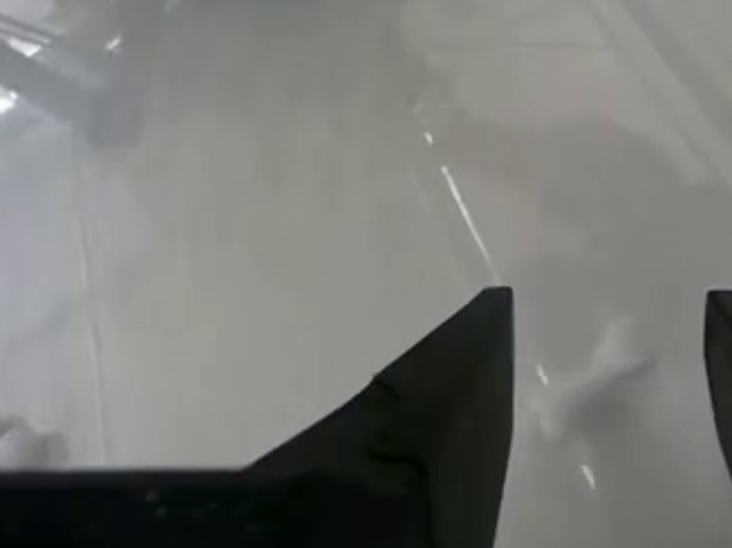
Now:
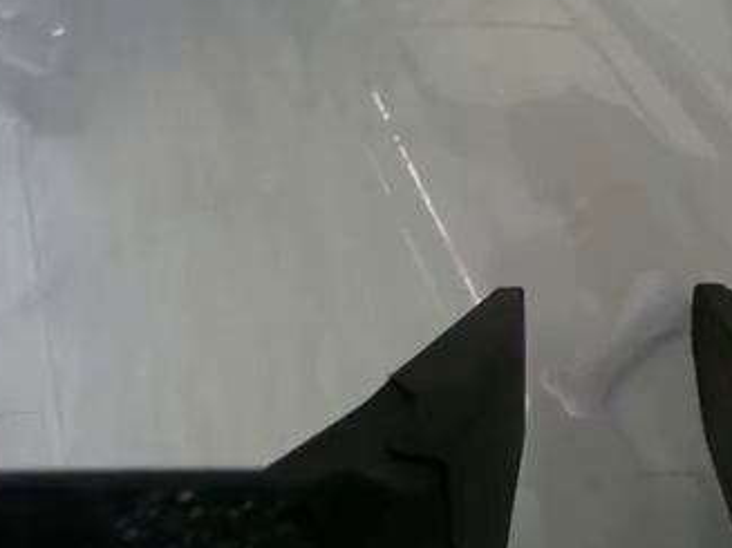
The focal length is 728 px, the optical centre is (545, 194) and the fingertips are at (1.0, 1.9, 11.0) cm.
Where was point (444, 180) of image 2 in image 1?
[476, 199]
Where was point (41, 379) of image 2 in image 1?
[87, 375]
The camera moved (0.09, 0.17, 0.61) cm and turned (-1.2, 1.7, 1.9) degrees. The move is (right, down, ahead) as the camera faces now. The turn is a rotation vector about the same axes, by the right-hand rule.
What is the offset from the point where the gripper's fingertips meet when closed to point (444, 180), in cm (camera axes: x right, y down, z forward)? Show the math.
Same point in image 1: (476, 199)
Lens distortion: small
Without the rotation = (476, 199) rotated by (1.2, -1.7, -1.9) degrees = (454, 186)
Parallax in x = 454 − 444 = 10 px
Pixels from centre = 454 − 545 = -91 px
Depth = (focal length × move right − pixels from centre × move ahead) ÷ parallax = (728 × 0.09 − (-91) × 0.61) ÷ 10 = (65.52 − (-55.51)) ÷ 10 = 121.03 ÷ 10 = 12.1 cm
Right of the camera = (x − centre x) × depth ÷ focal length = (444 − 545) × 12.1 ÷ 728 = -1.7 cm
Down from the camera = (y − centre y) × depth ÷ focal length = (180 − 194) × 12.1 ÷ 728 = -0.2 cm
Offset = (right, down, depth) − fingertips = (-1.7, -0.2, 12.1) − (1.0, 1.9, 11.0) = (-2.7, -2.1, 1.1) cm
Would closing now pinch that exact spot? no
